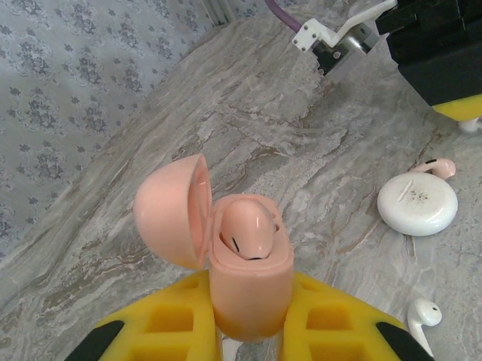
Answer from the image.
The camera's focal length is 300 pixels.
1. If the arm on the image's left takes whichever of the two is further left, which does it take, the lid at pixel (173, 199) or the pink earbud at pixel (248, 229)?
the lid
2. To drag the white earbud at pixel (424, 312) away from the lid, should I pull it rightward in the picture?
yes
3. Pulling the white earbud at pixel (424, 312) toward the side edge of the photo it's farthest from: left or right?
left
